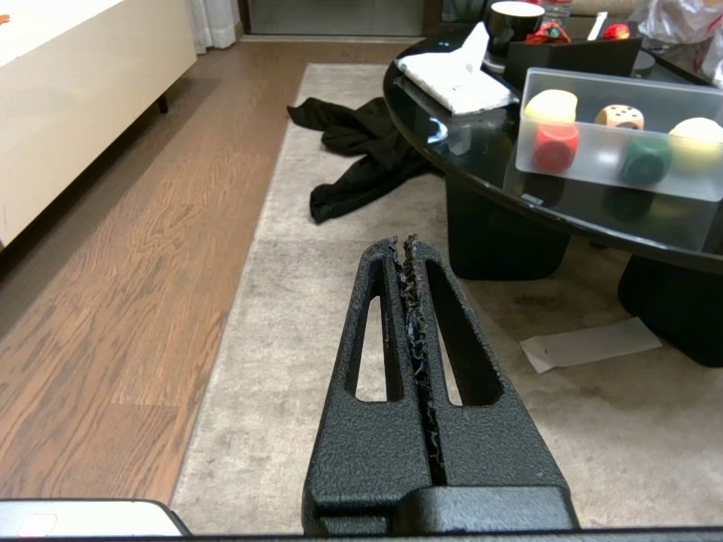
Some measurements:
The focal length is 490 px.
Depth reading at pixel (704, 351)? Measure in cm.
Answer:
91.2
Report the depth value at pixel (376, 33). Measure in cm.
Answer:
250.0
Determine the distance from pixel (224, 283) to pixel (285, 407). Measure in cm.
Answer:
36.2
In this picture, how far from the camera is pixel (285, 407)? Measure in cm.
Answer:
85.0
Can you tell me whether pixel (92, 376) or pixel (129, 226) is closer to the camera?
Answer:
pixel (92, 376)
